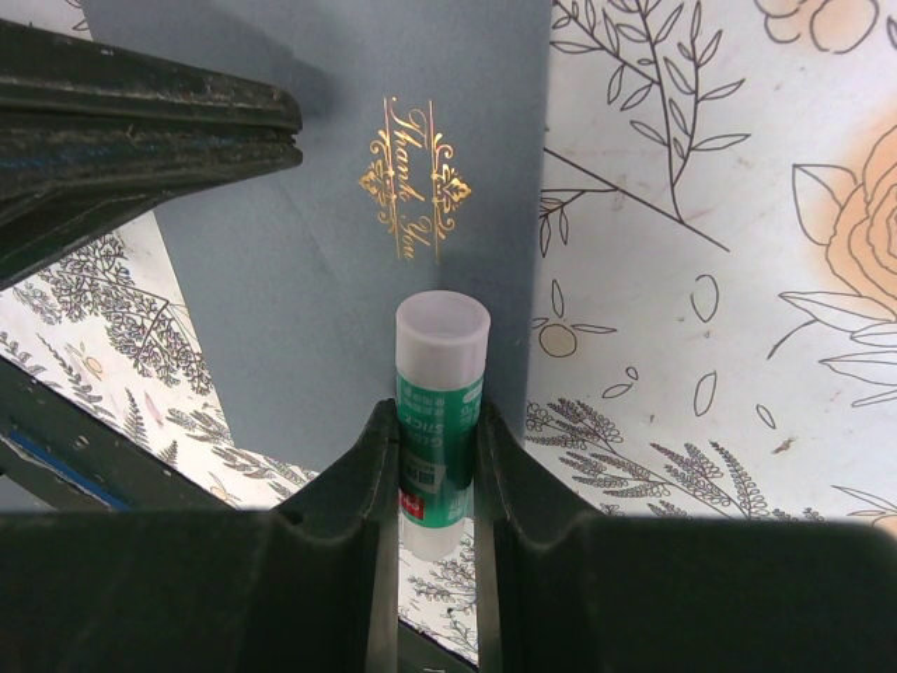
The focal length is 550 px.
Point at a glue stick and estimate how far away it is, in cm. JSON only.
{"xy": [440, 325], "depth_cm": 11.0}
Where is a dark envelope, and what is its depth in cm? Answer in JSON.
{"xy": [412, 195], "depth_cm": 12.1}
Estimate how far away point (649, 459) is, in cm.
14.0
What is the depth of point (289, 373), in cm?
17.2
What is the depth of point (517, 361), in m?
0.137
